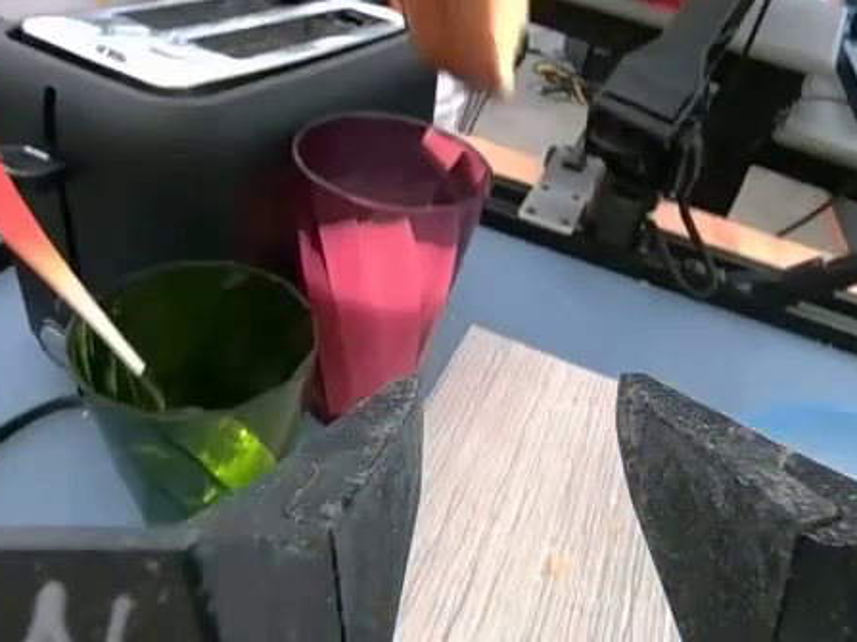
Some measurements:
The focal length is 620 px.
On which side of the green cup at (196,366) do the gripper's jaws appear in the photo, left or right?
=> right
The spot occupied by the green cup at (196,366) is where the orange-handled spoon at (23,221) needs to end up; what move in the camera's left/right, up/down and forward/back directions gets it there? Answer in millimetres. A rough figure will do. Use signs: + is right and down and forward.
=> (28, 57, 72)
